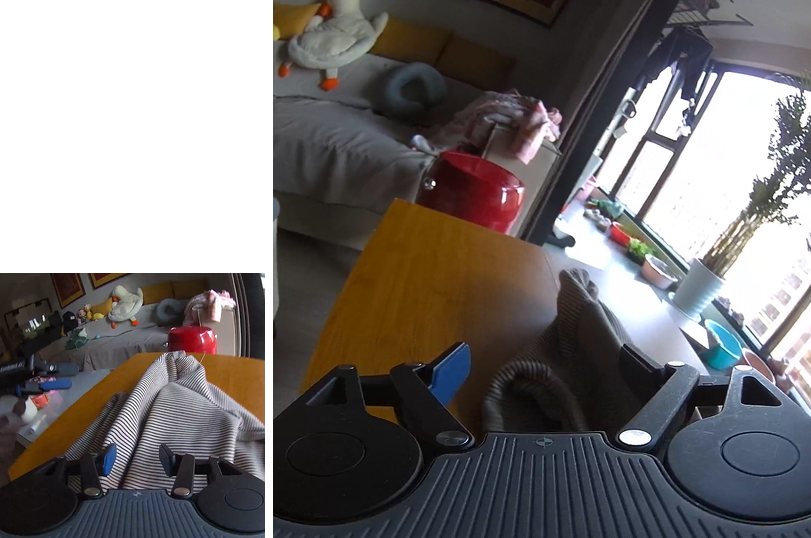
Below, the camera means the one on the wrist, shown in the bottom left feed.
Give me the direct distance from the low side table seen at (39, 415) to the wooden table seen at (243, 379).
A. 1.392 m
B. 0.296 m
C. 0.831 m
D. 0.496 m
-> C
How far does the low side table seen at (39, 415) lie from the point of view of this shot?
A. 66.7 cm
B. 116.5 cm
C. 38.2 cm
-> A
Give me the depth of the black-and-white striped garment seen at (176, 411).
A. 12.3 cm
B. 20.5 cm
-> B
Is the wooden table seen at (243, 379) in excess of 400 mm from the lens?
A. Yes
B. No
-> B
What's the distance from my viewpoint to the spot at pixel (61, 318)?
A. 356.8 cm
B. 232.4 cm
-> B
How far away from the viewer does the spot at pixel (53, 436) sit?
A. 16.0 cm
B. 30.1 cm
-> B
